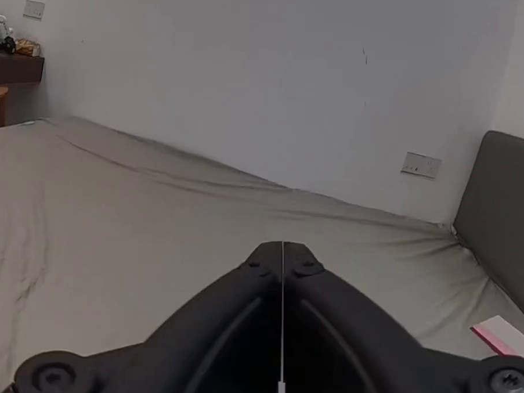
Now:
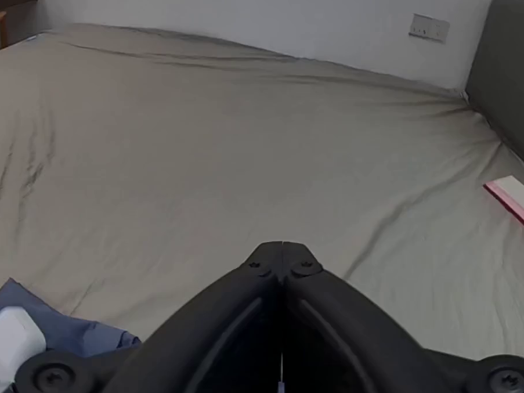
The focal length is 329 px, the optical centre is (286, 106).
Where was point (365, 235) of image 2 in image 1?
hidden
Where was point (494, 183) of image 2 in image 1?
[481, 325]
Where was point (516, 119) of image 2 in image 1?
[504, 256]
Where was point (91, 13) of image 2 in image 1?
[90, 109]
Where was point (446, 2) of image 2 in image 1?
[439, 140]
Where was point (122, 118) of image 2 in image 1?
[117, 242]
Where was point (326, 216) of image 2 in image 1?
hidden
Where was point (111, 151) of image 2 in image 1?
[106, 278]
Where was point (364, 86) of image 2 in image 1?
[355, 223]
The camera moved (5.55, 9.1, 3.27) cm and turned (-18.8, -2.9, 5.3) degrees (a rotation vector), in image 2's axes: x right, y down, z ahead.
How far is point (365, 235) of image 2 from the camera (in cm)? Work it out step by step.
In image 1: hidden, so can't triangulate
Depth ≈ 54.3 cm
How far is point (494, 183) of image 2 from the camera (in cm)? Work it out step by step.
In image 1: (481, 325)
Lens distortion: too large to triangulate
Depth ≈ 73.9 cm
